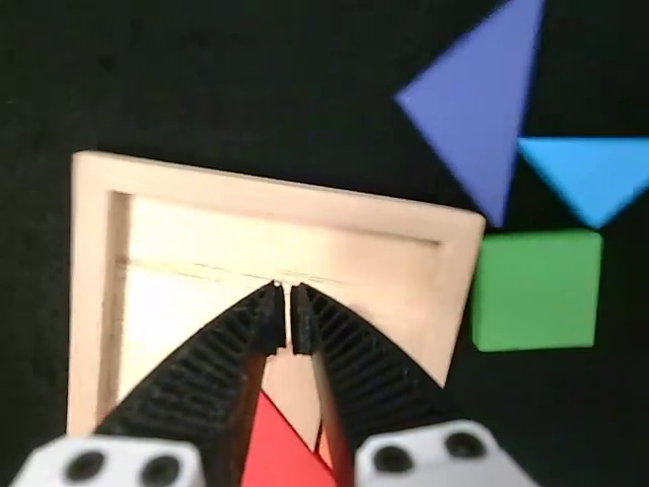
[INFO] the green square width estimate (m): 0.04
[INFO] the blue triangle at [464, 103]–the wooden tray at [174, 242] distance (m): 0.10
